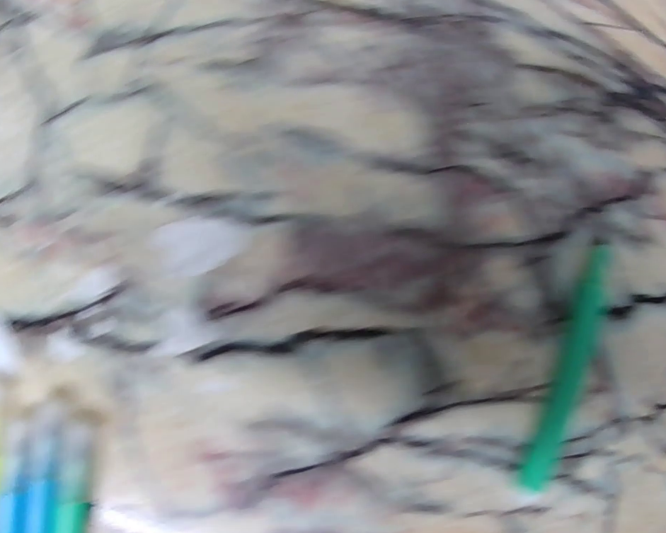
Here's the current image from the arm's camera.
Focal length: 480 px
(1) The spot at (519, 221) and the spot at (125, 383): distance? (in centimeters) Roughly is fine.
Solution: 18 cm
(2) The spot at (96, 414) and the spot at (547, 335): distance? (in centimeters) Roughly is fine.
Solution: 20 cm
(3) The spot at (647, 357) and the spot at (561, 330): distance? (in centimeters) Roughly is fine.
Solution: 6 cm
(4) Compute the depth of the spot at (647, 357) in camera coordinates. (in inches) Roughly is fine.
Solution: 8 in
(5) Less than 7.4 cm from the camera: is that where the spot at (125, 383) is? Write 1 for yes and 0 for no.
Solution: 0
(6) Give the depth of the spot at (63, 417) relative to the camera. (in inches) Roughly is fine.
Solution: 7 in
